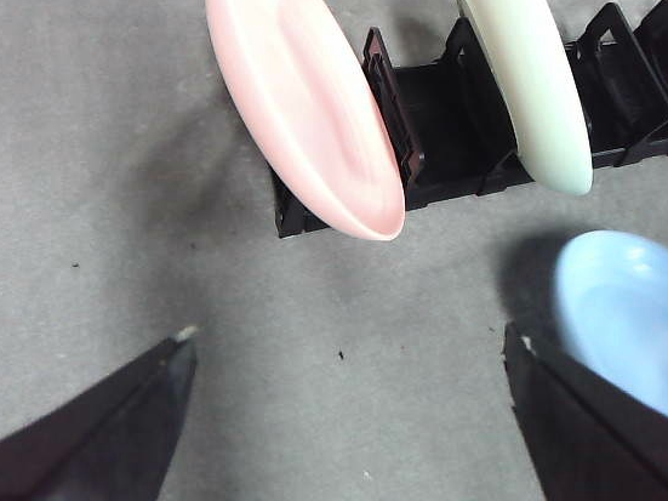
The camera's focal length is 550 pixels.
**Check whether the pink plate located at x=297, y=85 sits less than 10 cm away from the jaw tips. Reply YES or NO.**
NO

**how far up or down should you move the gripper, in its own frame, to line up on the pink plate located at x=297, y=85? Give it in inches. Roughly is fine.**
Up 1 in

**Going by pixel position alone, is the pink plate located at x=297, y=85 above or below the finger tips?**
Above

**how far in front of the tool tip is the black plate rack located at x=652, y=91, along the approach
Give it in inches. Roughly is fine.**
Roughly 12 in

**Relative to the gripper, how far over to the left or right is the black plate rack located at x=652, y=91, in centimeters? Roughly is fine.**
Right 22 cm

